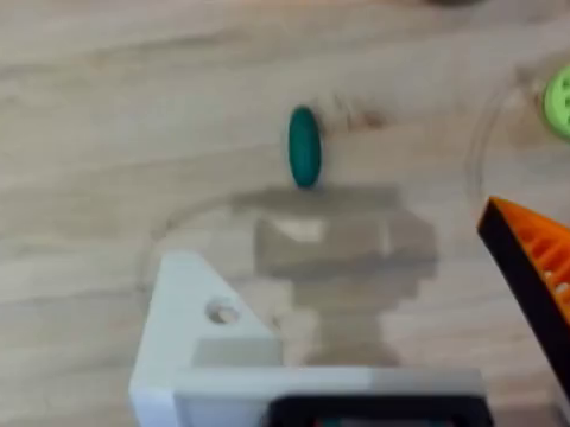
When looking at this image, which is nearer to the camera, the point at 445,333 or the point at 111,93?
the point at 445,333

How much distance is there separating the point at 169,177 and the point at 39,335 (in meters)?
0.227

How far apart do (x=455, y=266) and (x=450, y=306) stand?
4.3 centimetres

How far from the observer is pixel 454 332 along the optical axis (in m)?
0.459

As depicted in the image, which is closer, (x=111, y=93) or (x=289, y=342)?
(x=289, y=342)

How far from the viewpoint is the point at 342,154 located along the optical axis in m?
0.488

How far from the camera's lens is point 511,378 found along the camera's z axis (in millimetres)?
452

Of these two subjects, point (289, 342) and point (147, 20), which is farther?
point (147, 20)

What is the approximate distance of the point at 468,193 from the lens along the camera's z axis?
1.561 feet

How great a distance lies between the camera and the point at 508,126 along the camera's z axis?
484mm

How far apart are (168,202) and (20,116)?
21.1 centimetres

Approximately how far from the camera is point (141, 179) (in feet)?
1.619

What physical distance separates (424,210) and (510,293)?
0.406 feet

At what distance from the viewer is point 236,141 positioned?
49.5 cm

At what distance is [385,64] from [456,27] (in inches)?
3.63

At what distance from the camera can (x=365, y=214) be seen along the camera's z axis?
47.8 centimetres

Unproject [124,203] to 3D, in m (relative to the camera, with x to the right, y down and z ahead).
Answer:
(-0.184, -0.011, 0.490)

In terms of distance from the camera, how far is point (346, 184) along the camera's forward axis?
483 millimetres

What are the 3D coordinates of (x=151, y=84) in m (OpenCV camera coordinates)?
(-0.158, -0.152, 0.510)

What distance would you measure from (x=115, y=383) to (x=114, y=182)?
22.4 centimetres

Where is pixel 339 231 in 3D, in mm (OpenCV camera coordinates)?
(59, 20, 476)
